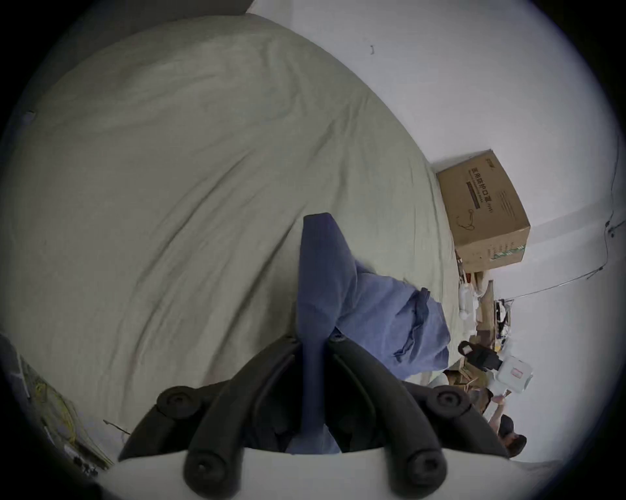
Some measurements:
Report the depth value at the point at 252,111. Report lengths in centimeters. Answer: 18.1 cm
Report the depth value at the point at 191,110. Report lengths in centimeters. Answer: 13.1 cm
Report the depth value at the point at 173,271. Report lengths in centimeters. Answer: 10.8 cm
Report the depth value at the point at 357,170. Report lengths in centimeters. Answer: 29.1 cm
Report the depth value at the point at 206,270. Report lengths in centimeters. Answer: 12.4 cm
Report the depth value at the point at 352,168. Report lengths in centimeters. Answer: 28.3 cm
